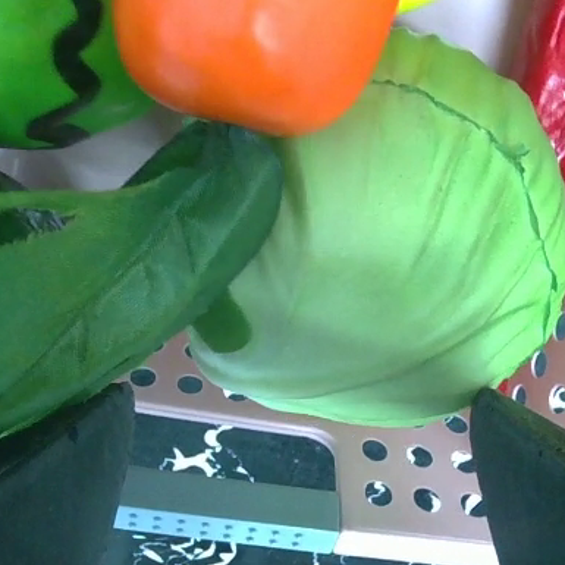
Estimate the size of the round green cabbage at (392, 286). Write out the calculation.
Real size ≈ 7.7 cm
Endpoints: (328, 419), (495, 74)
Size in pixels = √((495 - 328)² + (419 - 74)²) = 383 px
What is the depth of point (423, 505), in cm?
19.0
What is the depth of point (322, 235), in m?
0.112
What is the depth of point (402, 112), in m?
0.111
